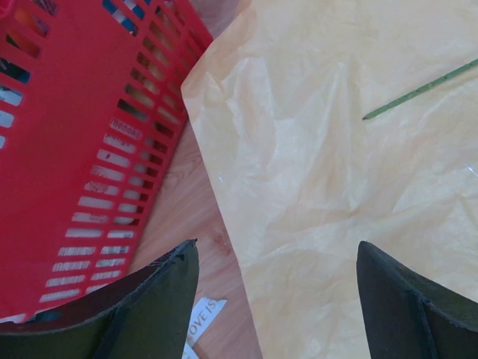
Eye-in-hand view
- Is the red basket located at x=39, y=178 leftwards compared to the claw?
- Yes
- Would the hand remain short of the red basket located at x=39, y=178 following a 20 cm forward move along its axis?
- No
